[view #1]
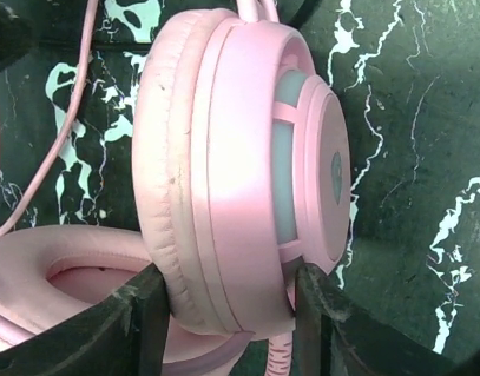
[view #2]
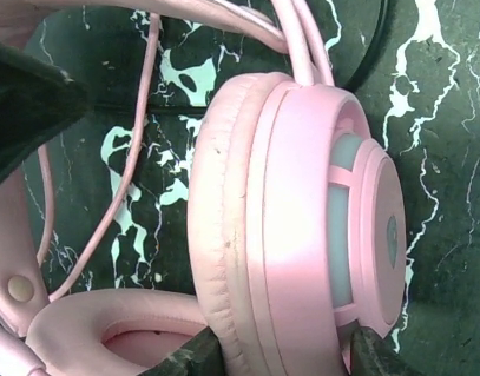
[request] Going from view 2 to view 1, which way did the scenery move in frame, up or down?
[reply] up
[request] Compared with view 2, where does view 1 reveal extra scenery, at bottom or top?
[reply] bottom
